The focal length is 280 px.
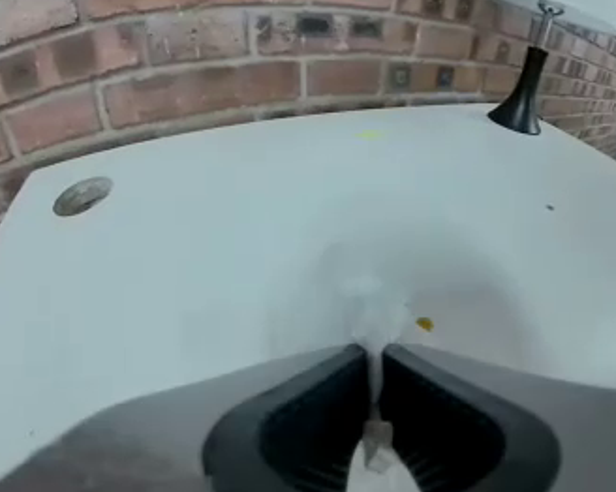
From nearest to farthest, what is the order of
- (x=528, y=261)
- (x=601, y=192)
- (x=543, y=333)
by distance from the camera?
(x=543, y=333)
(x=528, y=261)
(x=601, y=192)

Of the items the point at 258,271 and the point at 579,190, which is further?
the point at 579,190

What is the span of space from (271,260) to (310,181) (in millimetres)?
93

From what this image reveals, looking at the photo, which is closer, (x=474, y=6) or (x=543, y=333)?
(x=543, y=333)

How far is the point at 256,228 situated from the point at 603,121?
148.0 centimetres

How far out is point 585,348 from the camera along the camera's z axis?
0.118 m

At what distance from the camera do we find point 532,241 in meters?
0.181

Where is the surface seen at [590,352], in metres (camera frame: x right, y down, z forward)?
(0.160, 0.071, 0.115)

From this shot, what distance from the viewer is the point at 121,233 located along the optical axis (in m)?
0.199

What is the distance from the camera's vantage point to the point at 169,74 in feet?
0.888

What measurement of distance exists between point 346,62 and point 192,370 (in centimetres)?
37.1

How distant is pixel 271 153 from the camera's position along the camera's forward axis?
0.278m

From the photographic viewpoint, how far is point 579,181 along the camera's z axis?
0.242 meters

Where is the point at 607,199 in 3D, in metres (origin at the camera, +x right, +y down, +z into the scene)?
(0.343, -0.042, 0.216)

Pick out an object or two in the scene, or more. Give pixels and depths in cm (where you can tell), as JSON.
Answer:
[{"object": "tissue", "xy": [369, 310]}, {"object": "table", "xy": [224, 218], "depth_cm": 20.9}]

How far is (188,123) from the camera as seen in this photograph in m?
0.316

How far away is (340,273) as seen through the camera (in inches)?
6.79

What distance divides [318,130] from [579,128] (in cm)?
106.7
